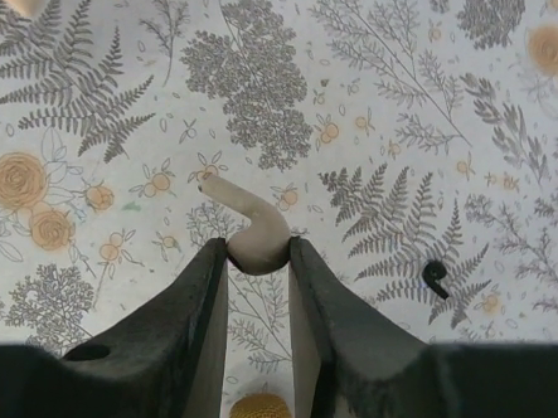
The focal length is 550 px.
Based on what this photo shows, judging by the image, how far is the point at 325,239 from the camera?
40.9 cm

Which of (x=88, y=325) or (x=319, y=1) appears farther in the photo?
(x=319, y=1)

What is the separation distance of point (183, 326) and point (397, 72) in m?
0.376

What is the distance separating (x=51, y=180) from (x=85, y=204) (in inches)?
1.13

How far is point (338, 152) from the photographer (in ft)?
1.353

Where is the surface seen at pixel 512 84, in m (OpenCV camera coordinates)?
(0.188, -0.101, 0.441)

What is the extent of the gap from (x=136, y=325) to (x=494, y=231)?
39.7cm

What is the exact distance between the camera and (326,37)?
16.28 inches

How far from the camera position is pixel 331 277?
111 mm

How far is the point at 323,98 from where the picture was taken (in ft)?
1.350

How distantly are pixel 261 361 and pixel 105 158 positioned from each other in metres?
0.184

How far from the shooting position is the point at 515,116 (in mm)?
441

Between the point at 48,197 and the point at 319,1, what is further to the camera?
the point at 319,1

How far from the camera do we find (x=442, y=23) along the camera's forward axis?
432 millimetres

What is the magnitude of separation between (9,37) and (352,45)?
251mm

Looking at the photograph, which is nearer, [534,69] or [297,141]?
[297,141]

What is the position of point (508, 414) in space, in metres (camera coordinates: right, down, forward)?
(0.013, 0.012, 0.031)

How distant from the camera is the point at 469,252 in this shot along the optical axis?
0.429 metres

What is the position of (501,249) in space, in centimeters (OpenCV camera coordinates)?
(17.5, 3.2, 43.5)

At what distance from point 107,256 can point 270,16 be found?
0.213 meters

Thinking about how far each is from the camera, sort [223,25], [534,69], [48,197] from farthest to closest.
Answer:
[534,69], [223,25], [48,197]

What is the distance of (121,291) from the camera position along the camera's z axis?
380 mm

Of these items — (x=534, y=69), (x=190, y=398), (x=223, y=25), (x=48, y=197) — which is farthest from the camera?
(x=534, y=69)
